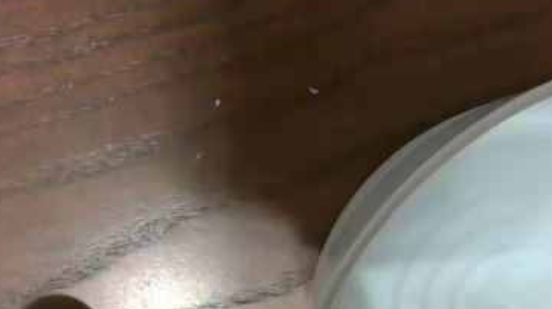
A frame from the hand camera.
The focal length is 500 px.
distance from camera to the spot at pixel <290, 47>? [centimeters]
About 10.6cm
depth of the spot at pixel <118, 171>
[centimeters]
About 11.3cm
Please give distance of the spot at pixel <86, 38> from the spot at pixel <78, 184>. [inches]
About 1.3in
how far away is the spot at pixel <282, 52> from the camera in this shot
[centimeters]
About 10.7cm
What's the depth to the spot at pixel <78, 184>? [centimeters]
About 11.4cm
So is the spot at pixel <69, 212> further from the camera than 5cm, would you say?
Yep
